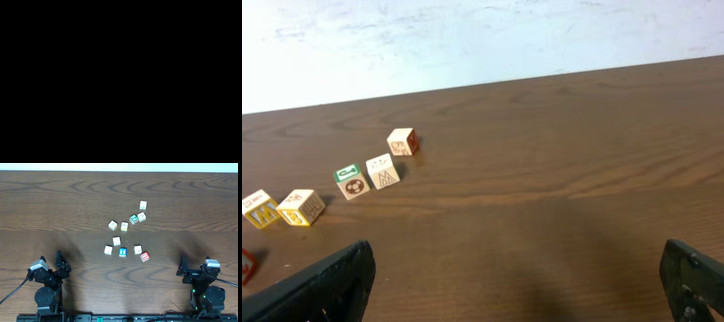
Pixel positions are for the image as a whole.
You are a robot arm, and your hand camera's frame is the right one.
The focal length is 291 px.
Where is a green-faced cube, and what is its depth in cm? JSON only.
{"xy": [350, 182], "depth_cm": 35.0}
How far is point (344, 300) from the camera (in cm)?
8.3
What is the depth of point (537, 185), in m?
0.34
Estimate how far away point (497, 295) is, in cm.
24.3
